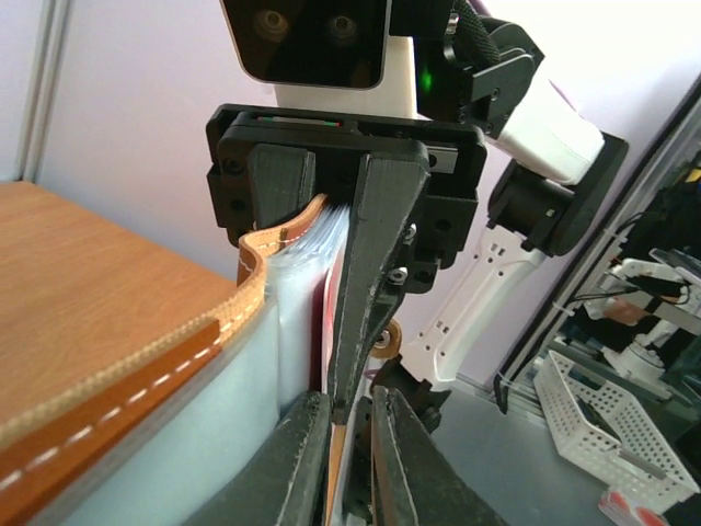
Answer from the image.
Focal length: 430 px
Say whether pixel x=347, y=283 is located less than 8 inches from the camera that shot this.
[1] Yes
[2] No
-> [1]
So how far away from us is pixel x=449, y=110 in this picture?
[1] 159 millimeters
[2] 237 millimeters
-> [2]
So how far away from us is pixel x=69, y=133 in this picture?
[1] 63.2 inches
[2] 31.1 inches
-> [2]
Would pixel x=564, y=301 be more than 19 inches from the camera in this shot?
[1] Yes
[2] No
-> [1]
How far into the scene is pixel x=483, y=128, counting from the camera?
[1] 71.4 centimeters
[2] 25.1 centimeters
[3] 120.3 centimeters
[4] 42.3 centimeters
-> [2]
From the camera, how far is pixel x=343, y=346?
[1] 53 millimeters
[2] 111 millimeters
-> [2]
